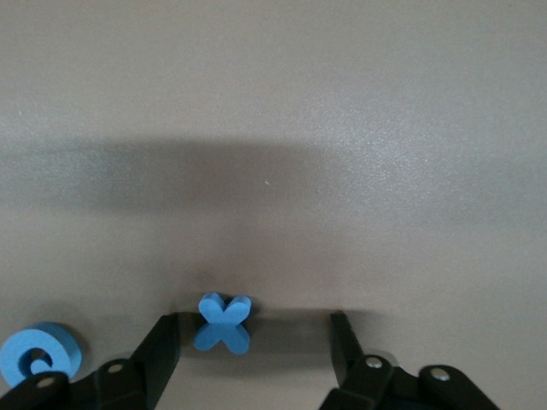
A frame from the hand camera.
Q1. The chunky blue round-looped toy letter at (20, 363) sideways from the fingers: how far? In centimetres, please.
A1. Estimate: 10.4 centimetres to the left.

